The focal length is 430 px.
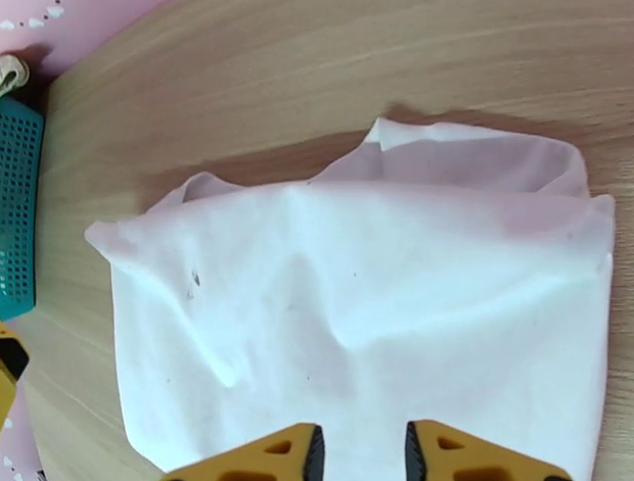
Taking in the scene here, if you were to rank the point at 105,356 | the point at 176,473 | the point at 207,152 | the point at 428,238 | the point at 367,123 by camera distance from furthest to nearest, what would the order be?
the point at 105,356 → the point at 207,152 → the point at 367,123 → the point at 428,238 → the point at 176,473

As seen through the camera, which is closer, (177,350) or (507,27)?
(507,27)

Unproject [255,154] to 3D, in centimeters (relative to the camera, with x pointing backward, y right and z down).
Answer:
(-26.9, -4.0, -5.4)

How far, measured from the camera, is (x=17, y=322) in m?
0.58

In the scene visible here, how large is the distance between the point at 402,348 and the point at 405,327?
0.40 inches

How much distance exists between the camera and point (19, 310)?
1.579 feet

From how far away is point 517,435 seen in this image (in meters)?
0.15

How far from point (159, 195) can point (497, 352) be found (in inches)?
10.72

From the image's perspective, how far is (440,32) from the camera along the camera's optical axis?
7.93 inches

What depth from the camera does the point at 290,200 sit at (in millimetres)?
211

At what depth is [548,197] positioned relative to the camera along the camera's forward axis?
0.455ft

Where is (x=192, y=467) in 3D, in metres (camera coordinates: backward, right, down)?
(-0.070, -0.024, 0.042)

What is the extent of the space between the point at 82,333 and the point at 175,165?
0.24 metres

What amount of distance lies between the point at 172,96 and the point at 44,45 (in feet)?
0.96

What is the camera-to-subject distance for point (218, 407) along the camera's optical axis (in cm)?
24.4

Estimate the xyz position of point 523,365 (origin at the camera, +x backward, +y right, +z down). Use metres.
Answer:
(-0.149, 0.079, 0.050)

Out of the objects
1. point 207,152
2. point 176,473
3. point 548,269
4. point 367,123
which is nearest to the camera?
point 176,473

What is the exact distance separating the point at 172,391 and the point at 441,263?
0.662 ft

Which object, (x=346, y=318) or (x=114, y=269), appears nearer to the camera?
(x=346, y=318)

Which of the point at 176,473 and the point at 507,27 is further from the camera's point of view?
the point at 507,27

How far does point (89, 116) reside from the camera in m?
0.41

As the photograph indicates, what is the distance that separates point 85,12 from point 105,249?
0.928 ft

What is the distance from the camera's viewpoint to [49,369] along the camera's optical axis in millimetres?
492
